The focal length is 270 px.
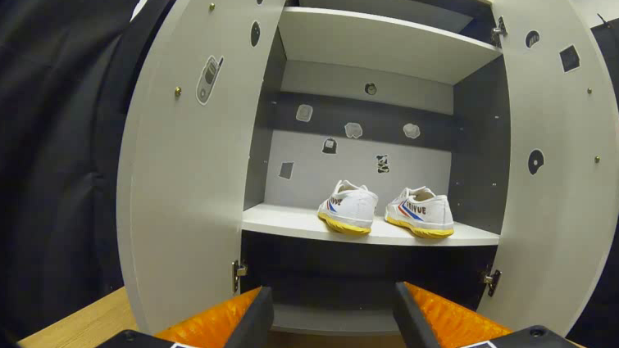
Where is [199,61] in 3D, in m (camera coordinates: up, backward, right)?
(0.115, -0.205, -0.102)

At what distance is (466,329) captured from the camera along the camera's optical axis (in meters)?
0.081

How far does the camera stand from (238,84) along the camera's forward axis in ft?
1.033

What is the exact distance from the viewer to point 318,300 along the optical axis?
548mm

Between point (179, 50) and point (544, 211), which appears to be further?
point (544, 211)

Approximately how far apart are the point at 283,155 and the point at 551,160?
63.4cm

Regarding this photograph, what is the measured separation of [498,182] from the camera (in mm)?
450

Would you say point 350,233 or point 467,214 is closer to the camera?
point 350,233

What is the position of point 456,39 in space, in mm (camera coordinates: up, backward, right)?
(337, -437, 314)

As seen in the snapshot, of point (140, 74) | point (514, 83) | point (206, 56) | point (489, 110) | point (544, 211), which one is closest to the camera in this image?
point (140, 74)

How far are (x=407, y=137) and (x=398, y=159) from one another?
76 millimetres

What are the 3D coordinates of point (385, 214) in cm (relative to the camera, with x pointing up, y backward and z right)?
(-10.6, -56.5, 17.0)

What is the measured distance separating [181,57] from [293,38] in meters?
0.508

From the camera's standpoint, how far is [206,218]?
0.915ft

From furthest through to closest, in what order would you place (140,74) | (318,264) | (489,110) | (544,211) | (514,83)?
(318,264) > (489,110) > (514,83) > (544,211) > (140,74)

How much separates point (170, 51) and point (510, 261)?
586 millimetres

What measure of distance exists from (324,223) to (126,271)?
1.277 feet

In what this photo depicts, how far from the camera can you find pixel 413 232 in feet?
1.369

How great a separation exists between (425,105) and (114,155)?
1064 mm

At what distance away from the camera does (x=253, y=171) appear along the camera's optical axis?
57.8 centimetres

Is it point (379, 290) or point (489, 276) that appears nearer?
point (489, 276)

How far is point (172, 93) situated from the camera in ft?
0.582

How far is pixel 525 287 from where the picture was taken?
0.287 meters
